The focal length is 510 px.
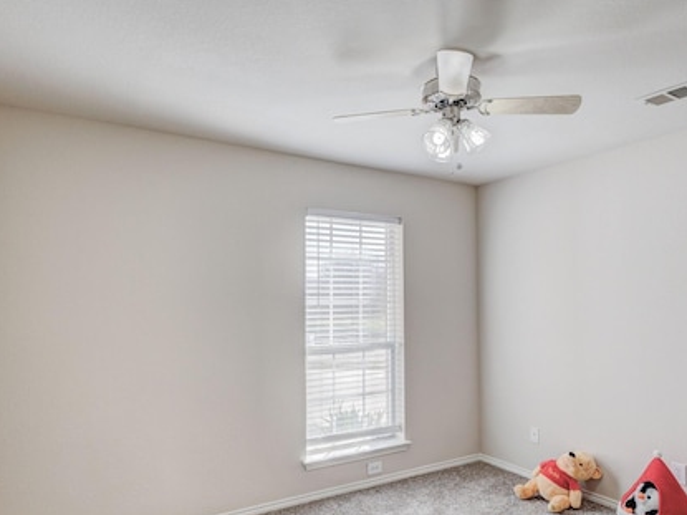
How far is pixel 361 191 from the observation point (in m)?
3.95

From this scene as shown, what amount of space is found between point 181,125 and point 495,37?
1810mm

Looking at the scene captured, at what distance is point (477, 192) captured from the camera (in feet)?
15.1

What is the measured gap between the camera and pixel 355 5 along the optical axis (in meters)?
1.86

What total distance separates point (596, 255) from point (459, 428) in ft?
5.88

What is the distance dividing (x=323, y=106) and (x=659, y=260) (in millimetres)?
2291

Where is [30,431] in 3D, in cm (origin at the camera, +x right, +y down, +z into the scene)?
(-164, 92, 261)

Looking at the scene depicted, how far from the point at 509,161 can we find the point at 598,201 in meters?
0.67

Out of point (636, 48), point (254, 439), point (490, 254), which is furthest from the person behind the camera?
point (490, 254)

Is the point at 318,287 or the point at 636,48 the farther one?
the point at 318,287

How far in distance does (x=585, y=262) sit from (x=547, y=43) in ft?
6.65

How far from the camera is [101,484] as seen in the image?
2.78 metres

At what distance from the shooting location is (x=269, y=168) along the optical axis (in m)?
3.52

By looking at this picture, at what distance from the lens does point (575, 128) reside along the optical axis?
10.3 ft

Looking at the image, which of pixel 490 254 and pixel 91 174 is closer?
pixel 91 174

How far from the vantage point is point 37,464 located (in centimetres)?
261

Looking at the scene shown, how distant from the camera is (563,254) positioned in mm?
3855

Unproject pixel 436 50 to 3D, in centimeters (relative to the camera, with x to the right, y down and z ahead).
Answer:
(38, -84, 216)

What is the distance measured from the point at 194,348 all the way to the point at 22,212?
1.19m

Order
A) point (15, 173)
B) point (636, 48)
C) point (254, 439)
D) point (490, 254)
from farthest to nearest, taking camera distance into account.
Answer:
point (490, 254) > point (254, 439) > point (15, 173) > point (636, 48)

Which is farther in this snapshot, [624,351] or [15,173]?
[624,351]

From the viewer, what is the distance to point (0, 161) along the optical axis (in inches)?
105

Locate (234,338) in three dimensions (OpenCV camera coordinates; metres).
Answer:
(-0.71, 0.53, 3.28)
